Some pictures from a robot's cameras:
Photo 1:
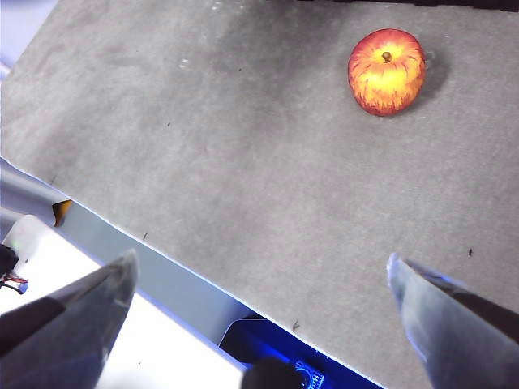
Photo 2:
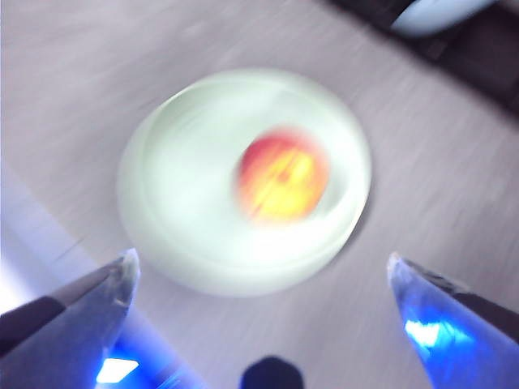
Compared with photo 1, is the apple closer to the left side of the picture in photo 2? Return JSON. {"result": "yes"}
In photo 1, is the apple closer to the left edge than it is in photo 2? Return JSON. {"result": "no"}
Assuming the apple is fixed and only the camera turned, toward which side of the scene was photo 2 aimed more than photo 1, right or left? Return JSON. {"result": "right"}
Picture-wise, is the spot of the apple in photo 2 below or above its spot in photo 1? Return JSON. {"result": "below"}
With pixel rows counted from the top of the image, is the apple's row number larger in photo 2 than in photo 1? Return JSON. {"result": "yes"}
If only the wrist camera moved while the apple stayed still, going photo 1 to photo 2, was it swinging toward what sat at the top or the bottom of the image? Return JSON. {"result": "the top"}
